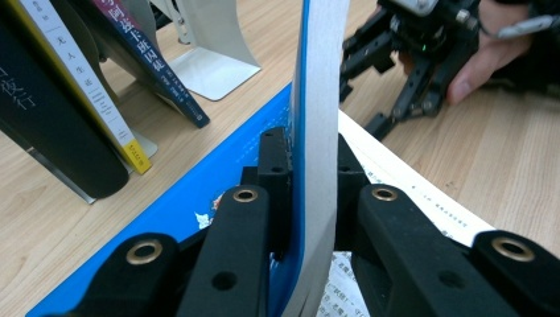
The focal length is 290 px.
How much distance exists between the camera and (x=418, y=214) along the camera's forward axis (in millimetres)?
67

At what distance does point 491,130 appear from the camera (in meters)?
0.272

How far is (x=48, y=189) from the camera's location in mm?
281

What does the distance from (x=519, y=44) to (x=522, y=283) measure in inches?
10.77

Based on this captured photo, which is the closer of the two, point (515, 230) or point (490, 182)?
point (515, 230)

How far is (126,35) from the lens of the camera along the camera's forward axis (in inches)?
8.69

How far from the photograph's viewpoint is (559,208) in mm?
215

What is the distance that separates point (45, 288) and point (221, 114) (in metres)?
0.219

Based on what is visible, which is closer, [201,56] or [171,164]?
[171,164]

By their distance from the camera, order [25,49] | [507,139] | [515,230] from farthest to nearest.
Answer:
1. [507,139]
2. [515,230]
3. [25,49]

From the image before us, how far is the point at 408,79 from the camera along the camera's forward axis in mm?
224

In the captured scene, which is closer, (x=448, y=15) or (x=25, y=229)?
(x=448, y=15)

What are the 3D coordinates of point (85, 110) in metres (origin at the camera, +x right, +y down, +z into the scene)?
(-0.157, -0.039, 0.230)

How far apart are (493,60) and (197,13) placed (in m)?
0.352

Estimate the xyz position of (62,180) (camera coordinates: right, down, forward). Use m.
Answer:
(-0.189, 0.019, 0.248)

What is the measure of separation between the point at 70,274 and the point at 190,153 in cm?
13.9

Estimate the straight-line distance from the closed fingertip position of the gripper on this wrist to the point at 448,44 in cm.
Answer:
17.9

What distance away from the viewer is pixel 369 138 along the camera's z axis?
0.784ft

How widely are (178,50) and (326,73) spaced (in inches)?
17.04

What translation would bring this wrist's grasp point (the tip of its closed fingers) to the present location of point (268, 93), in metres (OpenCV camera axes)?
(-0.023, -0.082, 0.238)

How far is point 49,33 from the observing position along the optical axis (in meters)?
0.177

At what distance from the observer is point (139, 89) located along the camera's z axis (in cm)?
38.6

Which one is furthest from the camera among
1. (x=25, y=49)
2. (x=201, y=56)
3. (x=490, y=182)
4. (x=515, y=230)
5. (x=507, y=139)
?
(x=201, y=56)

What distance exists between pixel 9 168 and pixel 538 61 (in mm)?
544

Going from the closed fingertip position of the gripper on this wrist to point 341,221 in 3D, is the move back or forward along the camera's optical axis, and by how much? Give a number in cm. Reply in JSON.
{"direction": "back", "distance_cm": 2.7}

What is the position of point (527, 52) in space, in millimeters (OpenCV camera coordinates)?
(225, -97, 259)

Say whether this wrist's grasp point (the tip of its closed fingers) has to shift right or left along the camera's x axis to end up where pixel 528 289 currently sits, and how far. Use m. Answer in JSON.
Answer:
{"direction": "right", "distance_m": 0.033}
